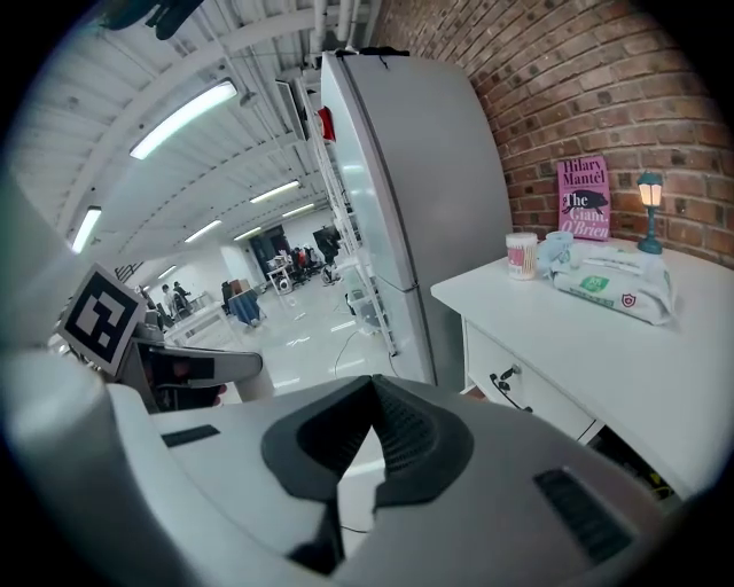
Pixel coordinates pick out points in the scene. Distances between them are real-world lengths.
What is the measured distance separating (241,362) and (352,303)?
109.7cm

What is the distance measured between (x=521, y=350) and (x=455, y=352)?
0.575 metres

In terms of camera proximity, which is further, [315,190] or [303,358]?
[315,190]

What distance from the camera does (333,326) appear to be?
1996mm

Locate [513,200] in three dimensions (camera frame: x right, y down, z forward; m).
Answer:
(0.590, -0.379, 0.551)

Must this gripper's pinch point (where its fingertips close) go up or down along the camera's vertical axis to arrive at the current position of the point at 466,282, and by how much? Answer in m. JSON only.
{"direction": "up", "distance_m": 0.070}

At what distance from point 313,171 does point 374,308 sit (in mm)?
3964

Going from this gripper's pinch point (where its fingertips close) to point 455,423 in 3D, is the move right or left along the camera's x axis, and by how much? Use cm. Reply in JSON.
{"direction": "right", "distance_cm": 3.9}

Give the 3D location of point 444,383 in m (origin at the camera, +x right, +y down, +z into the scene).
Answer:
(0.332, 0.419, 0.697)

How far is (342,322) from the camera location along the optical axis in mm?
2001

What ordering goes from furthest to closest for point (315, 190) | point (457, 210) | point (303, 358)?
point (315, 190) → point (303, 358) → point (457, 210)

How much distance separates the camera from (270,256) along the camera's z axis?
379.9cm

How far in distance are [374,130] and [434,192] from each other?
0.247m

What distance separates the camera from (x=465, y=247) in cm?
52.9

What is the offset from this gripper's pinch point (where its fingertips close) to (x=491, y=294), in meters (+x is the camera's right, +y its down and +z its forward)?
(0.206, -0.048, 0.147)

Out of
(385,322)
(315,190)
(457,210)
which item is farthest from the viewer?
(315,190)

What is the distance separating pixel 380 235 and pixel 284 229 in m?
3.941

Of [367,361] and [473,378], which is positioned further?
[367,361]

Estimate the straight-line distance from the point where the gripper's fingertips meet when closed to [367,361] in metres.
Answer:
1.272

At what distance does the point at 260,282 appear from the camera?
3.884m

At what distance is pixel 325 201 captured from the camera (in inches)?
146.25

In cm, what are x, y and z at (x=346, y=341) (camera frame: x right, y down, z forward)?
(-23.4, 48.3, 162.8)

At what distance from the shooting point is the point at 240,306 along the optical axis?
95.51 inches

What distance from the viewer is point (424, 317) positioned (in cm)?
57.4

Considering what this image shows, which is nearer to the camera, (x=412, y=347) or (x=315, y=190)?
(x=412, y=347)

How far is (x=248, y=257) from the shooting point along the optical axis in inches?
145.37
